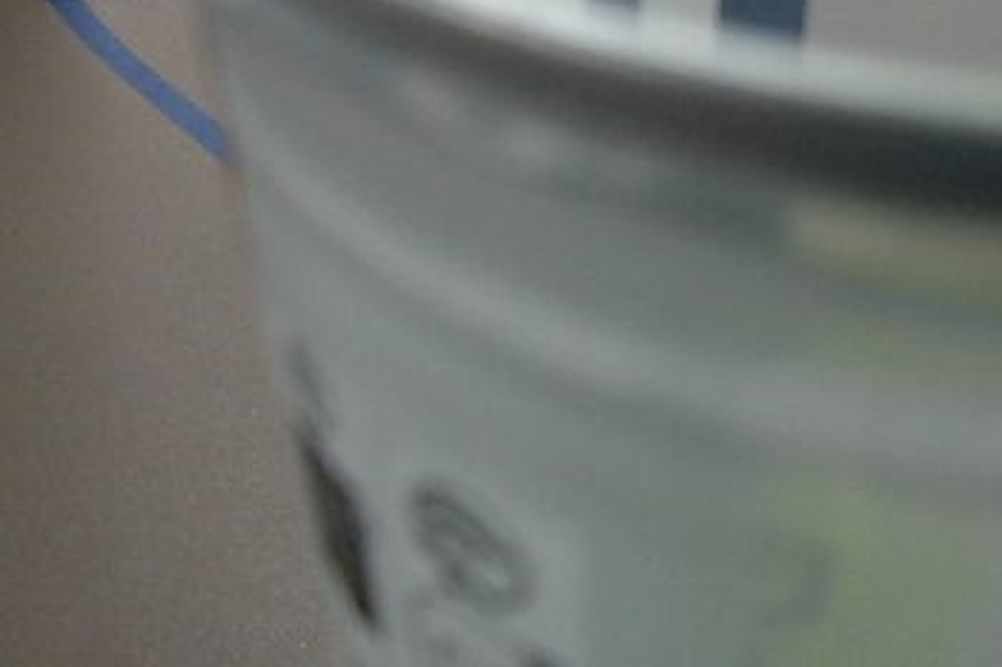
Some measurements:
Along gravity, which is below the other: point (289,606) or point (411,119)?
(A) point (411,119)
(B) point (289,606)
B
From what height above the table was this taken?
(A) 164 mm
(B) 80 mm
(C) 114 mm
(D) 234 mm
D
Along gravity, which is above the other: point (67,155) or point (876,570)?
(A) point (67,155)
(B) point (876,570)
B
